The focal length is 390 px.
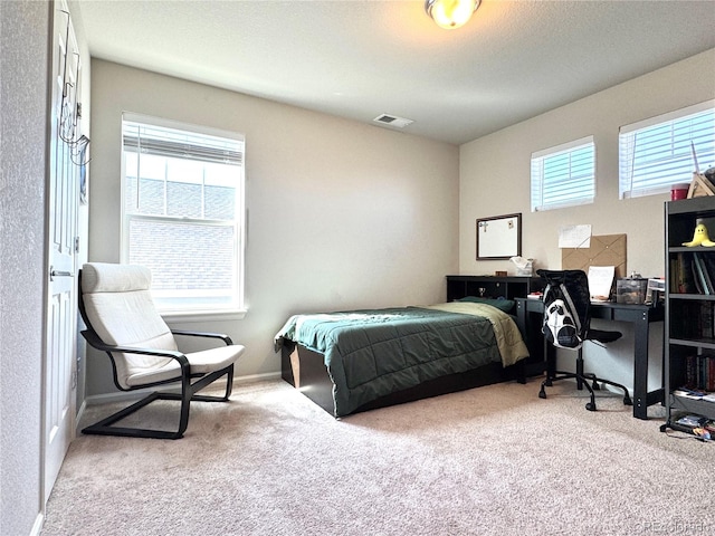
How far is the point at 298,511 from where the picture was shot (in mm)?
1627

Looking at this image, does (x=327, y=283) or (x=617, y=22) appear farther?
(x=327, y=283)

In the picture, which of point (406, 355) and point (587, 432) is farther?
point (406, 355)

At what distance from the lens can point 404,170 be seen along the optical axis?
14.7ft

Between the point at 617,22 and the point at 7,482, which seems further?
the point at 617,22

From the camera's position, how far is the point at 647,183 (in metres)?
3.12

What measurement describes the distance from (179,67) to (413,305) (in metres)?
3.21

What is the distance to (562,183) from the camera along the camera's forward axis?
3.74m

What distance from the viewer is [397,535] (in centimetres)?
147

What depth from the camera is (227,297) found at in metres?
3.50

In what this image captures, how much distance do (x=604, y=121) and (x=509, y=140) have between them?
992 mm

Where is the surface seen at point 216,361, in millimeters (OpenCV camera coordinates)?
(-925, 611, 2568)

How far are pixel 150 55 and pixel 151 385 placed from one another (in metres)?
2.36

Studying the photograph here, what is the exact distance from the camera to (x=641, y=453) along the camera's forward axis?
7.01 ft

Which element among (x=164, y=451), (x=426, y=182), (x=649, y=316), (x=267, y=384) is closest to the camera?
(x=164, y=451)

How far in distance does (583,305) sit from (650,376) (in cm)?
86

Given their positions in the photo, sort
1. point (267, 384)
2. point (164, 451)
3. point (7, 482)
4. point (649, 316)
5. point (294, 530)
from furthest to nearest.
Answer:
point (267, 384) → point (649, 316) → point (164, 451) → point (294, 530) → point (7, 482)

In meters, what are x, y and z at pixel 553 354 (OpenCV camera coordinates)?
(1.84, 0.81, 3.69)

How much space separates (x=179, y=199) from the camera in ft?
10.8

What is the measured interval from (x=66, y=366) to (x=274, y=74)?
250cm

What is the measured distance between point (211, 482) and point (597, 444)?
2.10 m

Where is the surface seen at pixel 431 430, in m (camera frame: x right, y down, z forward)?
(0.47, 1.02, 2.47)

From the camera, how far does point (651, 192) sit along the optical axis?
3.08 metres
